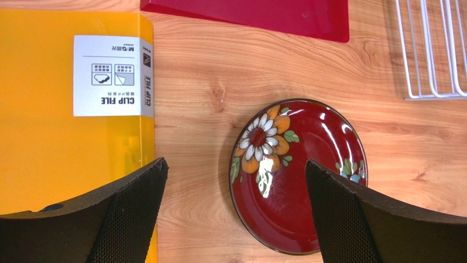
Prompt: Quick sanity check: is the dish rack at 424,93 closer than 100 millimetres to the end effector tips? Yes or no?
Response: no

Prompt: If the gripper moves 200 millimetres in the direction it points, is it still short of the dark red flowered plate at 297,132, or not? Yes or no?
Response: no

Prompt: In this wrist-cam shot, is the dark red flowered plate at 297,132 on the left or the right side of the fingers?
Response: right

